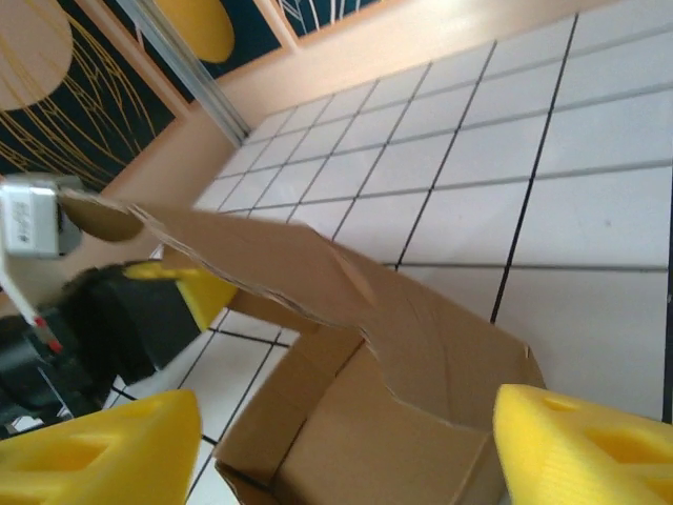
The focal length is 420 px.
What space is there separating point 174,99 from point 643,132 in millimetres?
810

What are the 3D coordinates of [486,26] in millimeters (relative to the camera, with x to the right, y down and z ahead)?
(207, -316, 566)

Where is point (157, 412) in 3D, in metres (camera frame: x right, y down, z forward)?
(-0.034, 0.029, 0.077)

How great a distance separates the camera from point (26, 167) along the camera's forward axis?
0.666 m

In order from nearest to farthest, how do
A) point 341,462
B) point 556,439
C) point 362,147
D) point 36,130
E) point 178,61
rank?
point 556,439 < point 341,462 < point 362,147 < point 36,130 < point 178,61

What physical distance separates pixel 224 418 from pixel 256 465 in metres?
0.088

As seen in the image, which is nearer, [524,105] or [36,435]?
[36,435]

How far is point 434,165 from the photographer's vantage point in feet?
1.504

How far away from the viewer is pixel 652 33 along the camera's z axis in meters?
0.413

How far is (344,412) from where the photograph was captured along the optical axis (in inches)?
12.13

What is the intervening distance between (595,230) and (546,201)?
5.2 centimetres

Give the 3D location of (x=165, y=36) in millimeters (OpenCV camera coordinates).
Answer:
(-336, -434, 810)

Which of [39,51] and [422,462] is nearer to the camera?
[422,462]

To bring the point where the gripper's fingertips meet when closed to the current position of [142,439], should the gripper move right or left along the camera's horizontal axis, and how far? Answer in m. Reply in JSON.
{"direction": "left", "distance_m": 0.035}

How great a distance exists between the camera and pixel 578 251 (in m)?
0.297

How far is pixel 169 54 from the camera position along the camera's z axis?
2.710ft

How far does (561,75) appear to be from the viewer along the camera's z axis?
0.446 meters

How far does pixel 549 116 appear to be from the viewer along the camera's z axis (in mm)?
412

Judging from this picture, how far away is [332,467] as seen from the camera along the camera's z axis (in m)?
0.284

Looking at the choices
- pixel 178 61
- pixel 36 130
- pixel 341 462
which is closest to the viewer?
pixel 341 462

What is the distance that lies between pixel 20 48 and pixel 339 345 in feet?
2.384

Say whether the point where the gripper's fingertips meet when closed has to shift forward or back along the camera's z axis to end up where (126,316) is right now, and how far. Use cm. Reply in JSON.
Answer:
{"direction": "forward", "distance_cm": 13.9}

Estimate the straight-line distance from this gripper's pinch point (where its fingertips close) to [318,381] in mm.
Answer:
239

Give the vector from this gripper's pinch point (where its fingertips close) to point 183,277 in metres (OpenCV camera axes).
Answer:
(-0.089, -0.023, 0.144)

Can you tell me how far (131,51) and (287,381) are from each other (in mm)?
770

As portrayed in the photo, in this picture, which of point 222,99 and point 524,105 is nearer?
point 524,105

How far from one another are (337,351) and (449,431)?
0.347 ft
